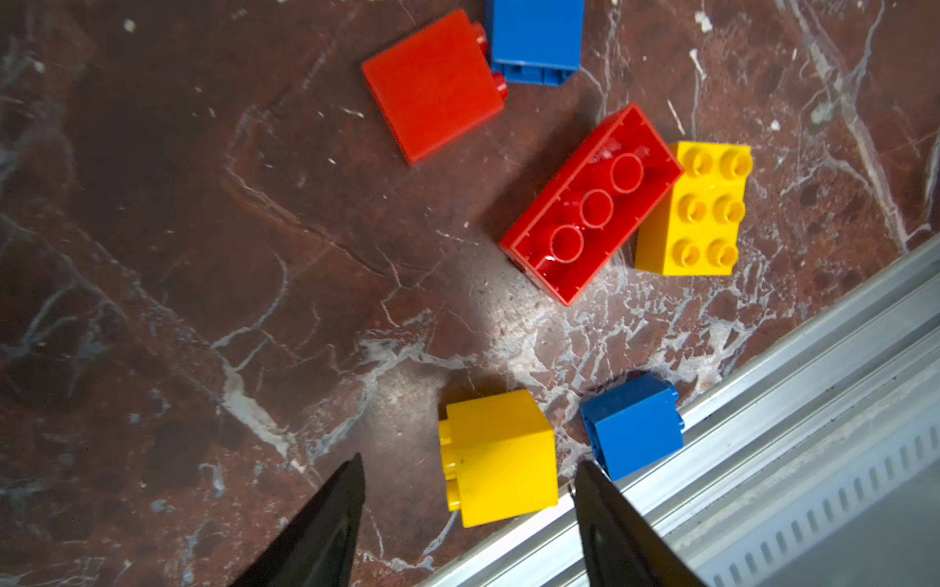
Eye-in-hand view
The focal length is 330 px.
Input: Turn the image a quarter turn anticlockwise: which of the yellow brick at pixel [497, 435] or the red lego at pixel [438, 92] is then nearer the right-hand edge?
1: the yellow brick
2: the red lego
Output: 1
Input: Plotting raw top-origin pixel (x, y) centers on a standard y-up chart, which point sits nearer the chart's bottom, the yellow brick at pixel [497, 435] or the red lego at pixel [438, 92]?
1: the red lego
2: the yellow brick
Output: 1
